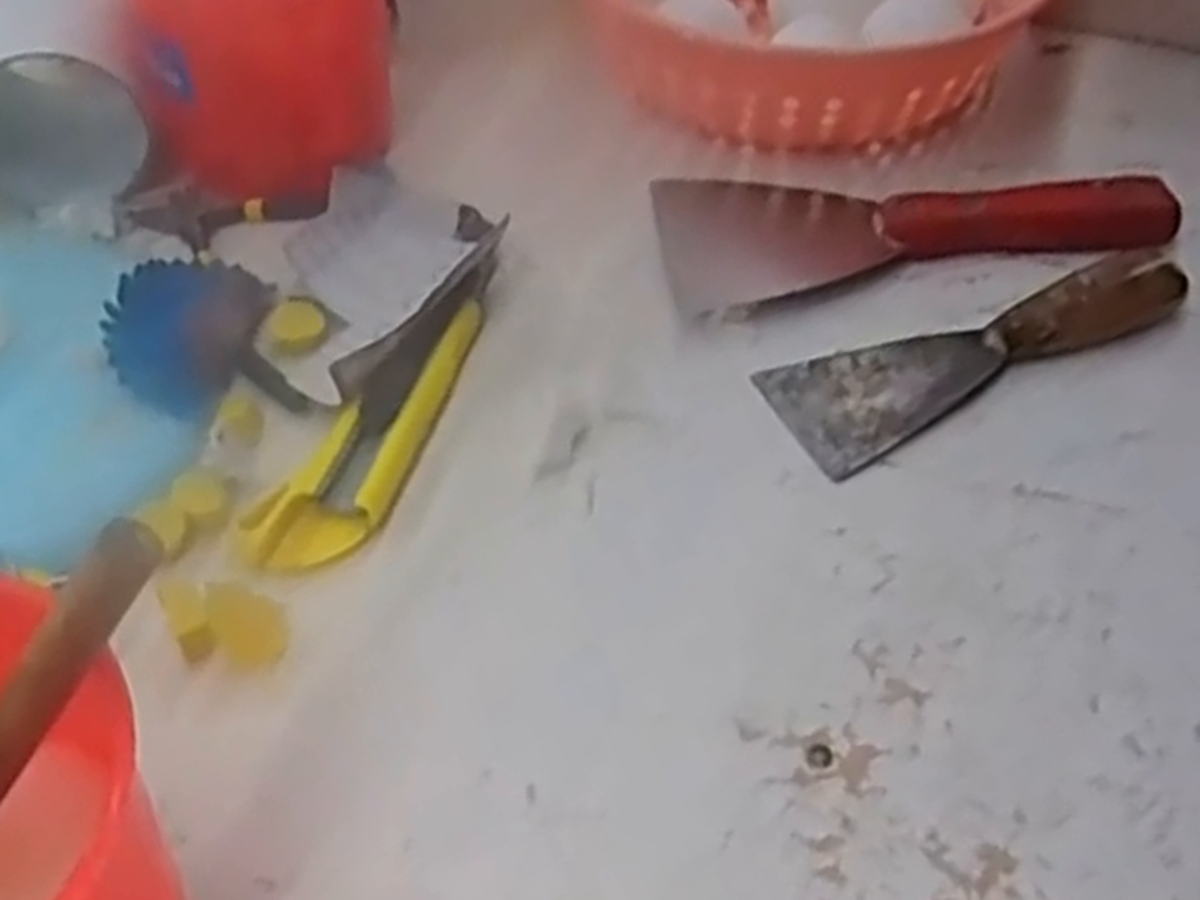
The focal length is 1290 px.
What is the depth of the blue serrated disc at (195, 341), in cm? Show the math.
Edges: (218, 261), (149, 405)
Physical size ≈ 6.3 cm
Size in pixels = √((218 - 149)² + (405 - 261)²) = 160 px
Distance from the camera = focal length · physical size / size in pixels = 1290 · 6.3 / 160 = 50.8 cm
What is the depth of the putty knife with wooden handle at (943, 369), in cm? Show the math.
Edges: (783, 424), (1188, 292)
Physical size ≈ 16.6 cm
Size in pixels = √((1188 - 783)² + (424 - 292)²) = 426 px
Distance from the camera = focal length · physical size / size in pixels = 1290 · 16.6 / 426 = 50.3 cm
